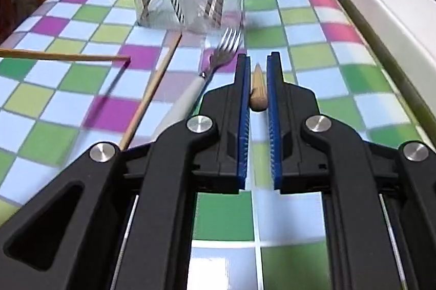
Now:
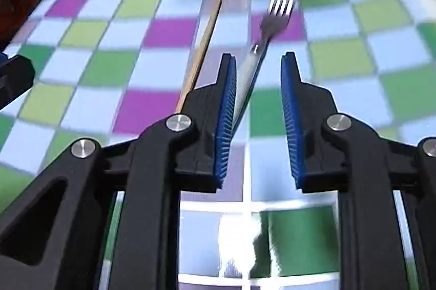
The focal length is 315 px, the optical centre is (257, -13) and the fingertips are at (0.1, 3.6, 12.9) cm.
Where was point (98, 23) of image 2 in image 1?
[76, 43]
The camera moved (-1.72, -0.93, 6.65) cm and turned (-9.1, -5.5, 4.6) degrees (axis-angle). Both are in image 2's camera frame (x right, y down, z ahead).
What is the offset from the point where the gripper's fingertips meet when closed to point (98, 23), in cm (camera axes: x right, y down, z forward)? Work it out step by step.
Same point in image 1: (76, 43)
Lens distortion: too large to triangulate
Depth ≈ 31.0 cm
Right of the camera ≈ -17.2 cm
Down from the camera ≈ 3.9 cm
Offset = (right, down, depth) - fingertips = (-17.2, 3.9, 31.0) - (0.1, 3.6, 12.9) = (-17.3, 0.3, 18.1) cm
Between the fingers? no
